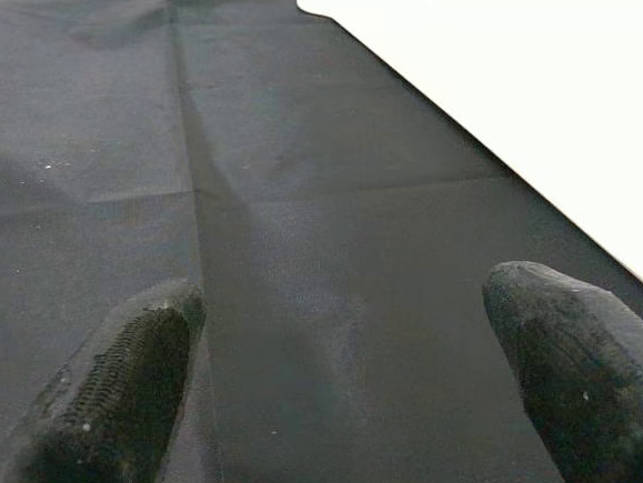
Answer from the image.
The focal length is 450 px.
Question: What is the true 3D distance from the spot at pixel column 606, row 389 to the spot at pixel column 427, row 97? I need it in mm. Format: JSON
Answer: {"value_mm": 306}

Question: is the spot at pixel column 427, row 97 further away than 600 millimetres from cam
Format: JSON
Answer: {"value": false}

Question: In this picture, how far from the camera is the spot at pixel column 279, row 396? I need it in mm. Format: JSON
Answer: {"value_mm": 174}

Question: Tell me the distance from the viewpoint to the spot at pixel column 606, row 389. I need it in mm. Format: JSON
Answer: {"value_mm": 65}

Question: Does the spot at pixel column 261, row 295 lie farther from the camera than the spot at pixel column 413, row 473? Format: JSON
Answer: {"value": true}

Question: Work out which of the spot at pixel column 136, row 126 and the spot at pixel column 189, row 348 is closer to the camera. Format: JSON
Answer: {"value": "spot at pixel column 189, row 348"}

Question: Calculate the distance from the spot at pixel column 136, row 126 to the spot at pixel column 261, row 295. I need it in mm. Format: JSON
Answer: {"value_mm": 171}

